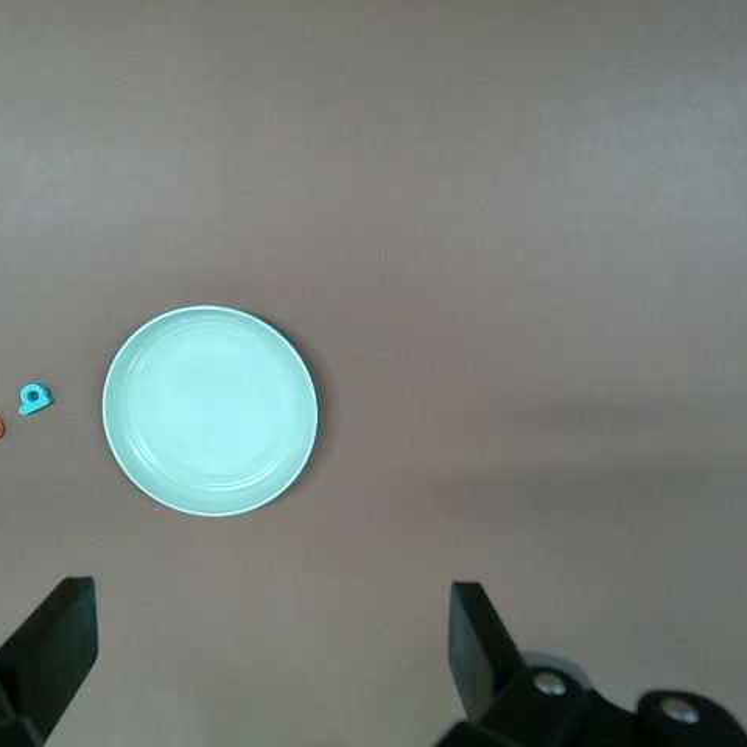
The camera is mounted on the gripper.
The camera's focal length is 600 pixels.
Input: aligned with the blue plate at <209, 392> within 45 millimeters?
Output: No
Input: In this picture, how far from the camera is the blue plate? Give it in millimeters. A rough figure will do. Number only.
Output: 572
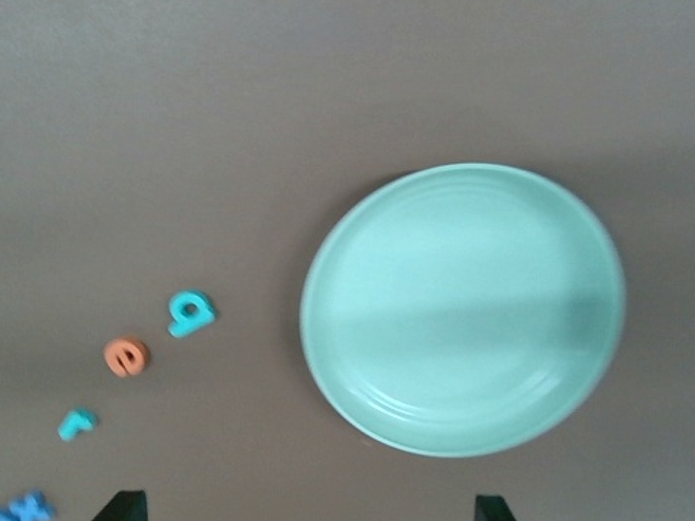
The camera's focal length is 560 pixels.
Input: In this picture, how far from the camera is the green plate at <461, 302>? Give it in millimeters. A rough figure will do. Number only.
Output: 366
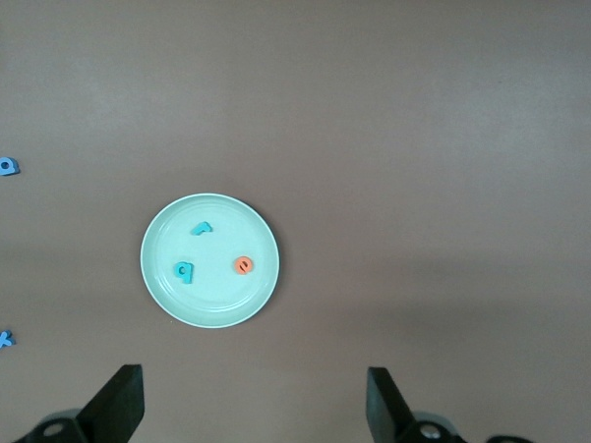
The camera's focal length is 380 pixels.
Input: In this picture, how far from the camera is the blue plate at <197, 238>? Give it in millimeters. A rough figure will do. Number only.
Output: 559
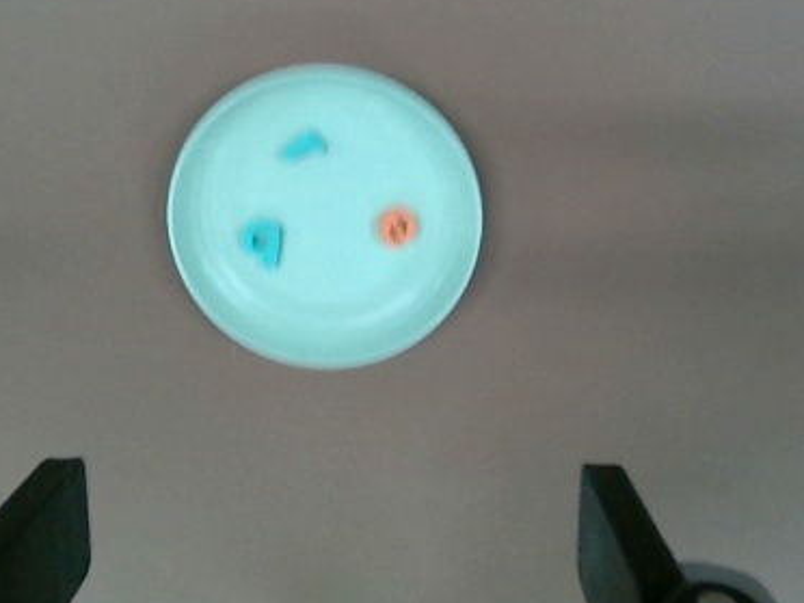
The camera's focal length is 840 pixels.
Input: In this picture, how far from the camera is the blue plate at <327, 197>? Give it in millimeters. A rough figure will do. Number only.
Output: 548
